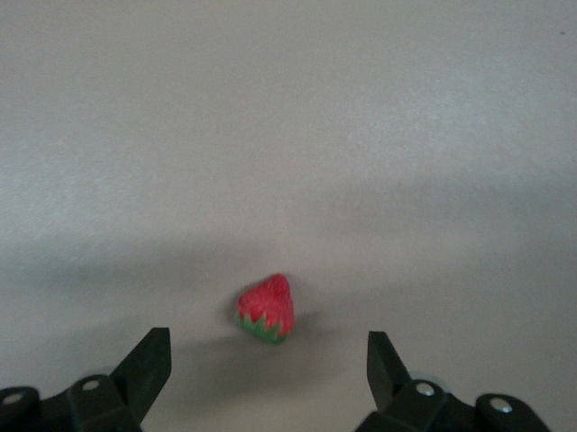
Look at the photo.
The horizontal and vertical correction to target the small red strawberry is 0.3 cm to the left and 1.2 cm up.
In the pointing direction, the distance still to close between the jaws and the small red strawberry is 1.6 cm.
